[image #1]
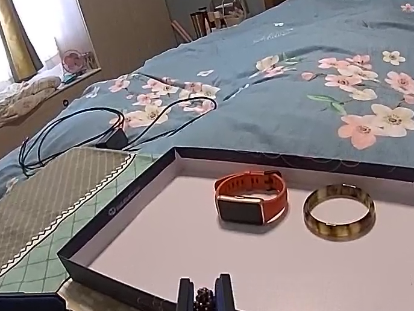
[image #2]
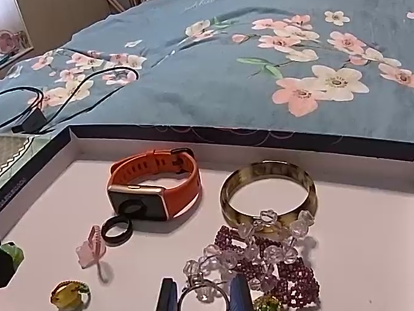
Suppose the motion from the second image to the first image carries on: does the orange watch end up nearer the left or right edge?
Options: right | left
right
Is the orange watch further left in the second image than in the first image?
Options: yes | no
yes
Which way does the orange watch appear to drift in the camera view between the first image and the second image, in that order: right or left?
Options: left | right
left
